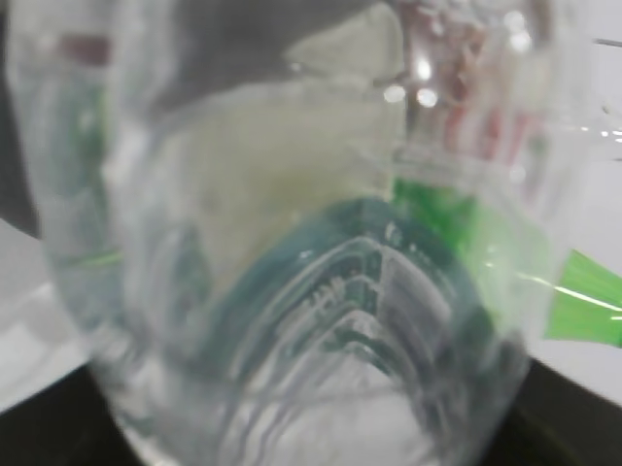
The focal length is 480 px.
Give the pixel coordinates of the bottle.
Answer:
(281, 252)

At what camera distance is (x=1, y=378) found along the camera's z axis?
0.560 ft
